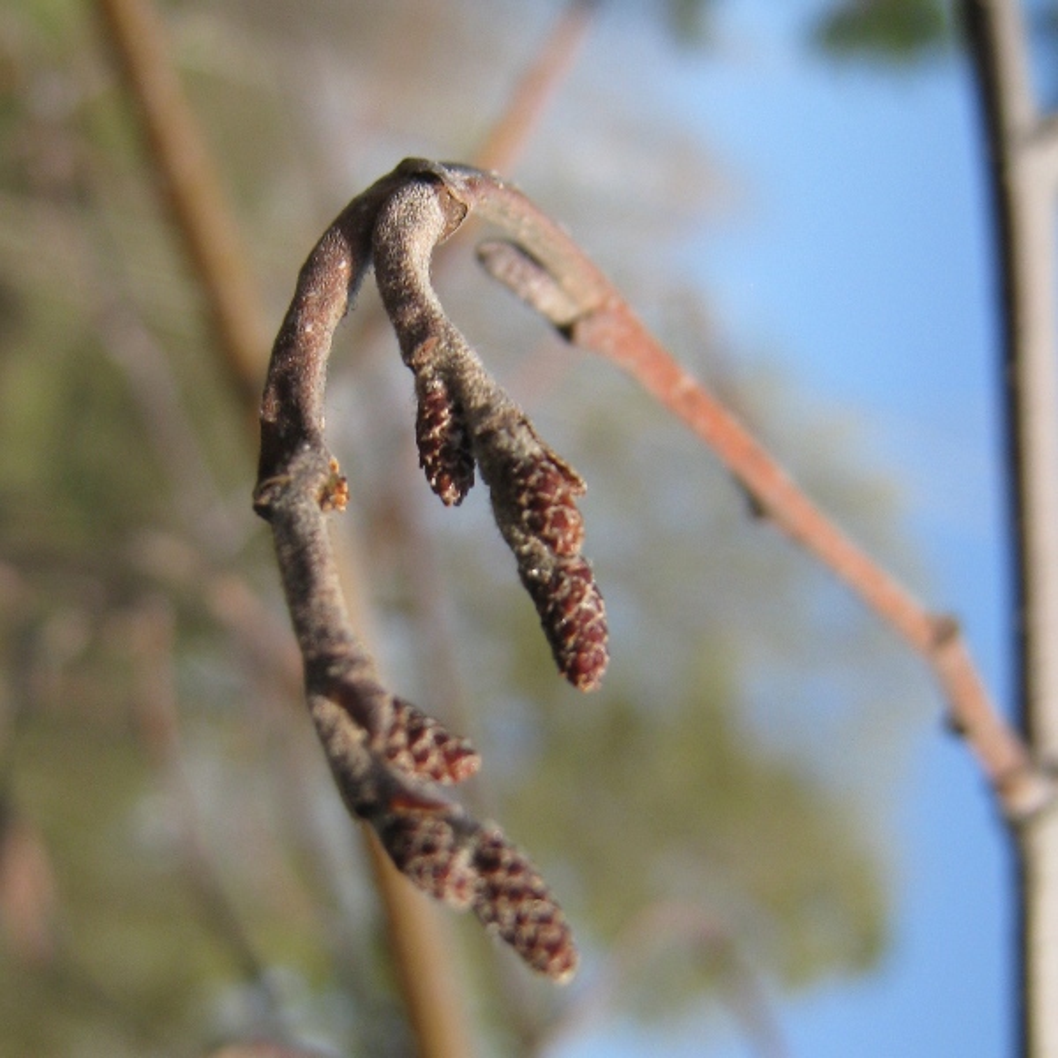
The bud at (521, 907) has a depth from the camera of 62 millimetres.
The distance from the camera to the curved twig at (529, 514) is 59 millimetres.
